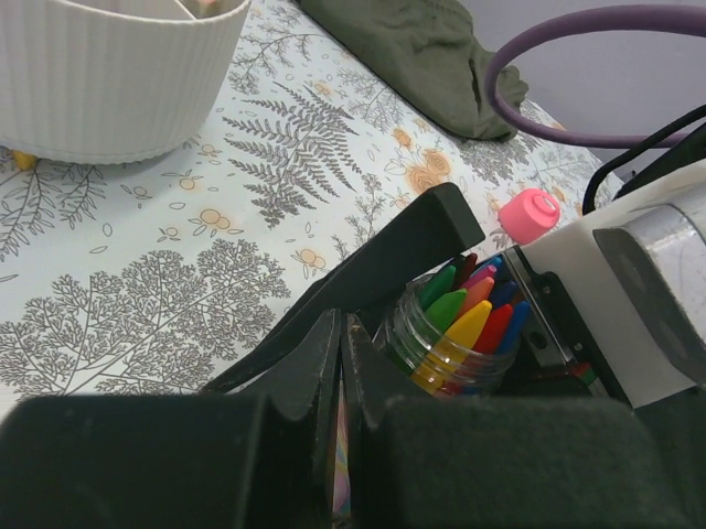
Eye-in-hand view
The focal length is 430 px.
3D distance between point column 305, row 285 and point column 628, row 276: 0.169 m.
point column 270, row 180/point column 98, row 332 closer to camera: Point column 98, row 332.
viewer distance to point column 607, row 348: 0.133 m.
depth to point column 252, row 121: 0.298 m.
